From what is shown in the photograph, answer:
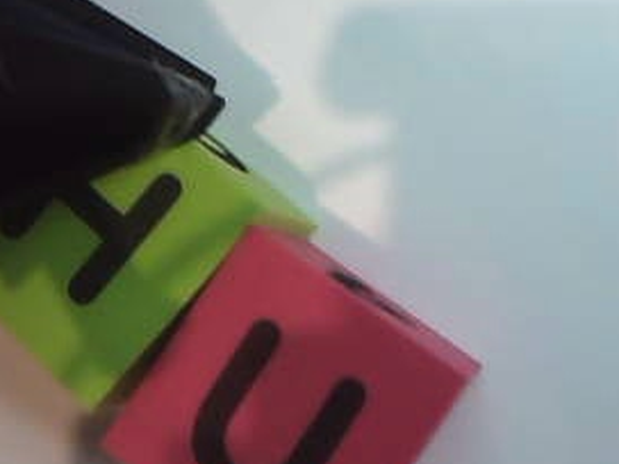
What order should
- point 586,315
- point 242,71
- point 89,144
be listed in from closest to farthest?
point 89,144 < point 586,315 < point 242,71

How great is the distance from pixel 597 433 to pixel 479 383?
2.8cm

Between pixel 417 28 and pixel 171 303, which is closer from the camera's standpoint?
pixel 171 303

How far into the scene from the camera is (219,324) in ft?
0.640

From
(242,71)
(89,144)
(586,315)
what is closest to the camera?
(89,144)

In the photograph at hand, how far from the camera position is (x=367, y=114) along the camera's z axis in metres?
0.250

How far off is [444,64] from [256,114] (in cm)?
4.8

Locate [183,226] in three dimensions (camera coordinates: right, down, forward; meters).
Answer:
(-0.024, -0.001, 0.199)

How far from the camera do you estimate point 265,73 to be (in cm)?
25.6

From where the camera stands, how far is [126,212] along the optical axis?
201 mm

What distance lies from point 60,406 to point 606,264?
135 mm

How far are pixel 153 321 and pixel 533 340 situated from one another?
0.090 m

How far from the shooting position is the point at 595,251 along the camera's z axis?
0.235 m

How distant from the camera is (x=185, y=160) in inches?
7.91

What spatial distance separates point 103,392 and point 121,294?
0.018m

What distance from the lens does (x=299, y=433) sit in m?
0.190

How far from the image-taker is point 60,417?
260mm

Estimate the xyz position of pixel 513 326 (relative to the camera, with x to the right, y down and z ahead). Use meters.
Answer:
(0.047, 0.022, 0.238)

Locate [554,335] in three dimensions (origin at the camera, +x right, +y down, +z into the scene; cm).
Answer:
(5.6, 2.4, 23.6)

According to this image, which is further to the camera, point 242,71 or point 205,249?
point 242,71

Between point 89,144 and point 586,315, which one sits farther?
point 586,315

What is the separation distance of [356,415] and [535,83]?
0.322ft

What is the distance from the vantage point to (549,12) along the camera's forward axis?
0.794 feet
